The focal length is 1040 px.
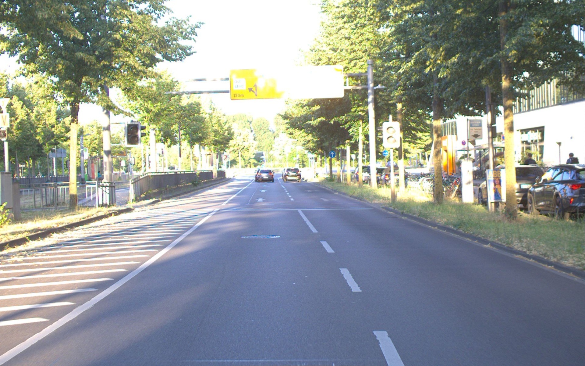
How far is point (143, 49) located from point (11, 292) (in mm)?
22258

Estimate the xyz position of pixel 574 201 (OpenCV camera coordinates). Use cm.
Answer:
(716, 56, 2630)

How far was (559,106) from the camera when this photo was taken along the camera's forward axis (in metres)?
68.8

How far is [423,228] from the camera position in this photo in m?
25.3

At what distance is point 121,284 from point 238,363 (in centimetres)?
570

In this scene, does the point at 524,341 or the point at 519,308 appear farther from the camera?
the point at 519,308

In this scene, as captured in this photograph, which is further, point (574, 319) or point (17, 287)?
point (17, 287)

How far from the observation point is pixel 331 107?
6496 cm

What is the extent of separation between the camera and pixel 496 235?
2031 centimetres

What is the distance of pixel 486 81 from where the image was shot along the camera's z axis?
30.7 metres

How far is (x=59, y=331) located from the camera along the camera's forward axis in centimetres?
957

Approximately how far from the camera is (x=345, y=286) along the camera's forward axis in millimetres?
13110

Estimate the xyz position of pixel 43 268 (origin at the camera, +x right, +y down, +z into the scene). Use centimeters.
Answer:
(-370, 133, 1560)

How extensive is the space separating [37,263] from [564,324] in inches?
372

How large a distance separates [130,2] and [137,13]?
398mm

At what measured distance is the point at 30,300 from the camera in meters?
11.8

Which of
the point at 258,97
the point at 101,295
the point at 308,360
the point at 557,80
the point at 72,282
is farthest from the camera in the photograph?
the point at 258,97

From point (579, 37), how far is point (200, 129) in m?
52.3

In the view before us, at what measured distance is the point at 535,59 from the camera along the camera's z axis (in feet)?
76.1

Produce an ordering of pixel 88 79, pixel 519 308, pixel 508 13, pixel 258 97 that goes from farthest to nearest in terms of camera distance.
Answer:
pixel 258 97 > pixel 88 79 > pixel 508 13 > pixel 519 308

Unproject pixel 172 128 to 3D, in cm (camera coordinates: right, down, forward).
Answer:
(-702, -302, 6225)

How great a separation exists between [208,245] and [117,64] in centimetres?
1415
